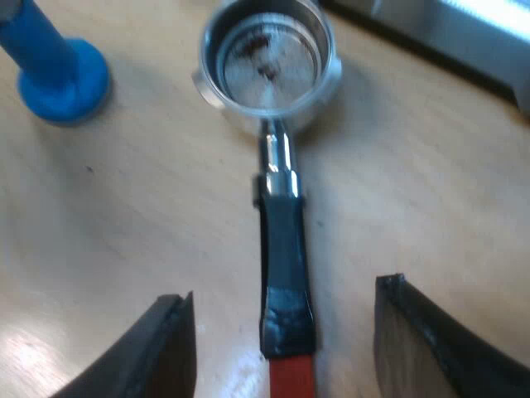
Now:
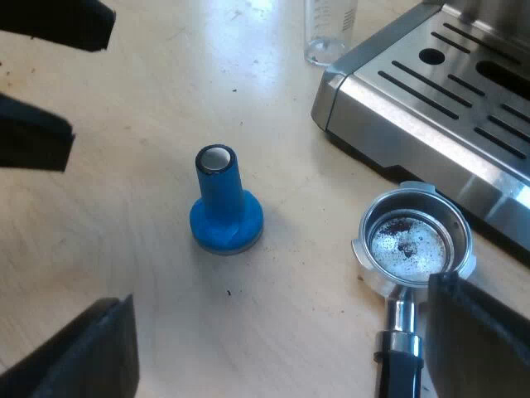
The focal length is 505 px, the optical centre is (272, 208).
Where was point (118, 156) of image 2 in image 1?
out of view
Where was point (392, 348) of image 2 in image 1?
[269, 192]
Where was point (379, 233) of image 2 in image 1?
[233, 57]
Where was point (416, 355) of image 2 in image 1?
[296, 194]
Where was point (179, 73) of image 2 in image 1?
out of view
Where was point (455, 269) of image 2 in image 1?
[320, 84]
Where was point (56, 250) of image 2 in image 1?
out of view
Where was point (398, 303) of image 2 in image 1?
[269, 138]
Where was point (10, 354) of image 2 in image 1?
out of view
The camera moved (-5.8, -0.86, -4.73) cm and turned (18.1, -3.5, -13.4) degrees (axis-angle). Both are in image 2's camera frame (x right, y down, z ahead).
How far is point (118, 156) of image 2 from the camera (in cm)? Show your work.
Match in image 1: out of view, so can't triangulate
Estimated depth: about 39.8 cm
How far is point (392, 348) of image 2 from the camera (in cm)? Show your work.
Match in image 1: (269, 192)
Lens distortion: small
Without the rotation = (269, 192) rotated by (-18.1, 3.5, 13.4) degrees = (285, 358)
Shift in x = 285 - 392 = -107 px
Pixels from centre = 285 - 272 = 13 px
Depth = (focal length * move right - pixels from centre * move ahead) / shift = (505 * (-5.8) - 13 * (-4.73)) / (-107) = (-2929 - (-61.49)) / (-107) = -2867.51 / (-107) = 26.8 cm
